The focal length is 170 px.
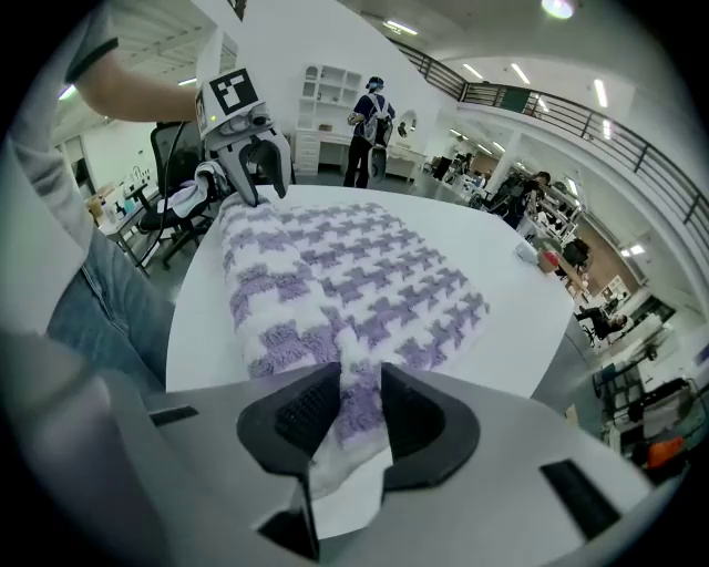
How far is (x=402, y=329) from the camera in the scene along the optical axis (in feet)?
0.624

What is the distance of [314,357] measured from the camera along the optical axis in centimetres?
11.4

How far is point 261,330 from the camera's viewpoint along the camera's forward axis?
0.378 ft

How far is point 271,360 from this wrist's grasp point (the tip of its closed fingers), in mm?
56

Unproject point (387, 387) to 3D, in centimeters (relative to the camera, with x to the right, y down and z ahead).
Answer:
(1.8, 6.3, 9.6)

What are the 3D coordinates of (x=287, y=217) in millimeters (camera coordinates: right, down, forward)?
(-136, -134, 291)

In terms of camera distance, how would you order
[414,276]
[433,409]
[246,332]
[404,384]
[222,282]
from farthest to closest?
1. [414,276]
2. [222,282]
3. [246,332]
4. [404,384]
5. [433,409]

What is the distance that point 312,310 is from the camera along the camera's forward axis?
0.131 metres

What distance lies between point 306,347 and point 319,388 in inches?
1.43

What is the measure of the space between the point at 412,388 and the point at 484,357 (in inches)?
7.36

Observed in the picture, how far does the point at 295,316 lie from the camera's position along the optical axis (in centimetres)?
12.5

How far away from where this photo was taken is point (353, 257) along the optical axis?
0.251 meters

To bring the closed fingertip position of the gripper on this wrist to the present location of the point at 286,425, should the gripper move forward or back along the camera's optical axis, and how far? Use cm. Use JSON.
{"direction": "back", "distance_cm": 5.0}

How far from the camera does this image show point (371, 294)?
214 mm

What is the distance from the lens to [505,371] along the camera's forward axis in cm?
17.6

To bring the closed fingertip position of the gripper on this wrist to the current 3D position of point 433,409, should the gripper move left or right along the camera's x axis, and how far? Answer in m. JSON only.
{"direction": "right", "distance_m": 0.039}

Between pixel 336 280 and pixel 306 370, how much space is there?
0.441ft

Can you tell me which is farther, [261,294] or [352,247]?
[352,247]

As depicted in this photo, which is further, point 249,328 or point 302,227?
point 302,227

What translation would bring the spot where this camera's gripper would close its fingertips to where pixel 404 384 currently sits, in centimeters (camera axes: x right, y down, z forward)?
(3.1, -0.2, -2.7)

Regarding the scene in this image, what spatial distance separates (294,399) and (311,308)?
0.247 feet

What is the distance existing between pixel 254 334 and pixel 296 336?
0.034 m

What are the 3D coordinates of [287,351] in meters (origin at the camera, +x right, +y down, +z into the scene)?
(-0.052, 0.047, 0.113)

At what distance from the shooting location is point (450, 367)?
171mm

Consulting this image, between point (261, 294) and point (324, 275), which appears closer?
point (261, 294)

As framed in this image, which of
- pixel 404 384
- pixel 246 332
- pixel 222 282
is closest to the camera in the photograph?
pixel 404 384

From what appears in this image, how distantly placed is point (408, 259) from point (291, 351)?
0.230 m
